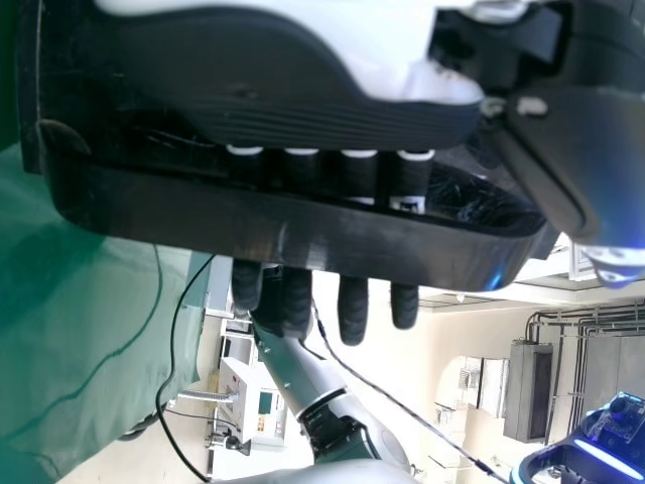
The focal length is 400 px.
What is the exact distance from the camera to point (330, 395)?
33.3cm

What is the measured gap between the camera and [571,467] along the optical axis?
0.211 metres

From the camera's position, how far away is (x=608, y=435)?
0.643 ft

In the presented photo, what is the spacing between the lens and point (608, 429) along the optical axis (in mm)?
198

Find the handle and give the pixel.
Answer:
(302, 233)

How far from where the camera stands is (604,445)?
19.5 centimetres
